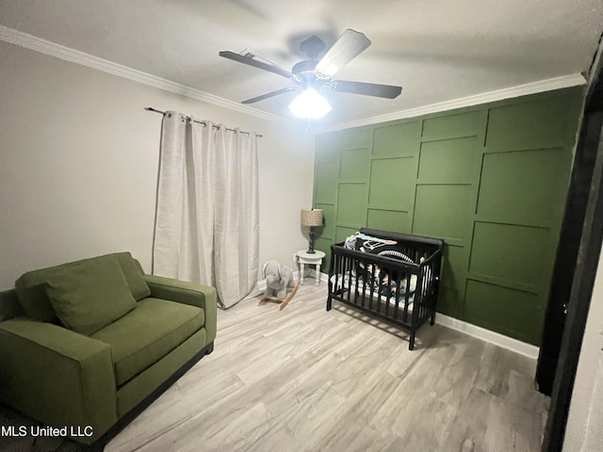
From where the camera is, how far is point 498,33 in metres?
1.45

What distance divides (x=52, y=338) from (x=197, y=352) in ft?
2.85

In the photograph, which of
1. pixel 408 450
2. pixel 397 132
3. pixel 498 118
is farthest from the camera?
pixel 397 132

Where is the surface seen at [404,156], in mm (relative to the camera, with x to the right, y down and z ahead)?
(1195, -802, 2873)

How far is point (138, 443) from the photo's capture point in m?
1.33

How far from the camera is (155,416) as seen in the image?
4.87ft

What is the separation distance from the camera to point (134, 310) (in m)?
1.82

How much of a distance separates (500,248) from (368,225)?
137cm

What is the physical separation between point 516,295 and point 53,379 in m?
3.31

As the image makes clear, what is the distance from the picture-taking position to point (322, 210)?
377 cm

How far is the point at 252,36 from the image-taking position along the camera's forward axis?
161 cm

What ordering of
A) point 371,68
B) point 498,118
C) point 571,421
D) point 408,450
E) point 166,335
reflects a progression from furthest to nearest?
point 498,118, point 371,68, point 166,335, point 408,450, point 571,421

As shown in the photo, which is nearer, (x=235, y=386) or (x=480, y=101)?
(x=235, y=386)

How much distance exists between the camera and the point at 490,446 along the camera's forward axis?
4.53 ft

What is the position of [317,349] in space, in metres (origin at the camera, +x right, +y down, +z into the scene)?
(0.14, 1.09, 2.18)

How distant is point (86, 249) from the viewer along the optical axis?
2.06m

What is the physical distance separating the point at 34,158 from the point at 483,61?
3.29 metres

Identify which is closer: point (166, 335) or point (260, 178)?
point (166, 335)

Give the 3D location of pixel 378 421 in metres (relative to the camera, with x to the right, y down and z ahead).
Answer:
(0.47, 1.20, 1.52)

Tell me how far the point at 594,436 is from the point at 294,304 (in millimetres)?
2643

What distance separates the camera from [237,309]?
2.85m

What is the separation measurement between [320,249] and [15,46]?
3539 mm
